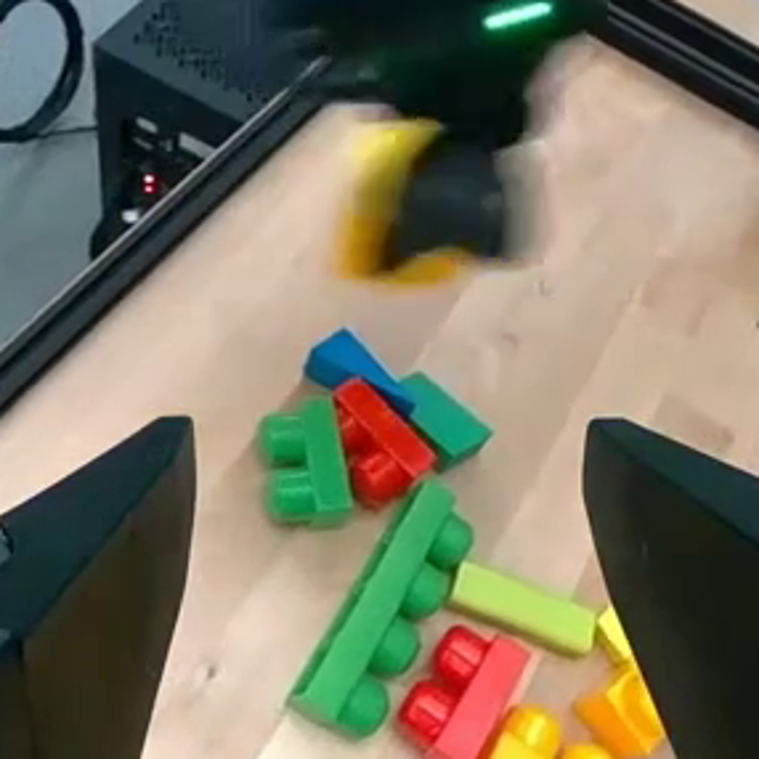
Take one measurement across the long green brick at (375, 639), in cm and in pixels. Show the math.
True size ≈ 12.4 cm
Opposite edges: (326, 725), (453, 504)
Size in the image = √((453 − 326)² + (725 − 504)²) = 255 px
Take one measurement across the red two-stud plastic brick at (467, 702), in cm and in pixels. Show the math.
True size ≈ 3.9 cm
Opposite edges: (424, 679), (501, 721)
Size in the image = √((501 − 424)² + (721 − 679)²) = 88 px
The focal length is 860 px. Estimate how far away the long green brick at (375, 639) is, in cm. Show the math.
Depth = focal length × true size ÷ size in the image = 860 × 12.4 ÷ 255 = 41.8 cm
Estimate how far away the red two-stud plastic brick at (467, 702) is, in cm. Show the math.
Depth = focal length × true size ÷ size in the image = 860 × 3.9 ÷ 88 = 38.1 cm
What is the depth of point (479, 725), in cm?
38.9
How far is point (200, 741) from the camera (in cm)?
39.1
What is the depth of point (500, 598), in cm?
43.7
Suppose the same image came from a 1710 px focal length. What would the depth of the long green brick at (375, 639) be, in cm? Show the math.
Depth = focal length × true size ÷ size in the image = 1710 × 12.4 ÷ 255 = 83.2 cm
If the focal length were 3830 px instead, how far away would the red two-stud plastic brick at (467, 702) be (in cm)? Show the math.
Depth = focal length × true size ÷ size in the image = 3830 × 3.9 ÷ 88 = 169.7 cm
